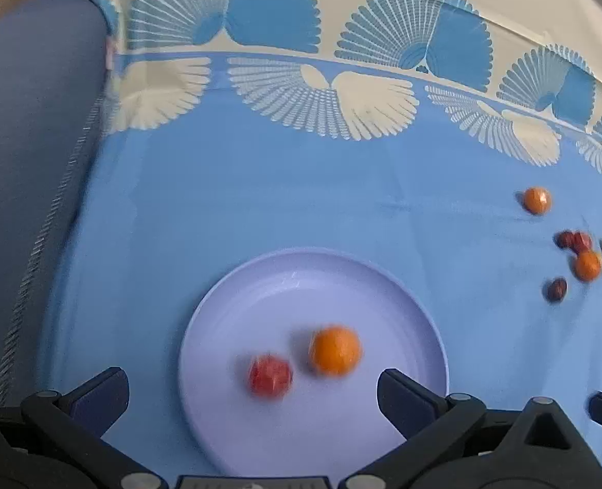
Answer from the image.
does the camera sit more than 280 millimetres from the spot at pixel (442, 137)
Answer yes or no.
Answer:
yes
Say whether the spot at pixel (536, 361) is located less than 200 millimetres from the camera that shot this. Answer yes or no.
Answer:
no
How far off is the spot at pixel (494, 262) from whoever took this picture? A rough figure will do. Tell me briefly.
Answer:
Roughly 381 millimetres from the viewpoint.
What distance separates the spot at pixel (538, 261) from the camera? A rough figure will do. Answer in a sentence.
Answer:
Its depth is about 392 millimetres.
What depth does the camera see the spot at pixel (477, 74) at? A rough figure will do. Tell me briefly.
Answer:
Estimated at 561 millimetres.
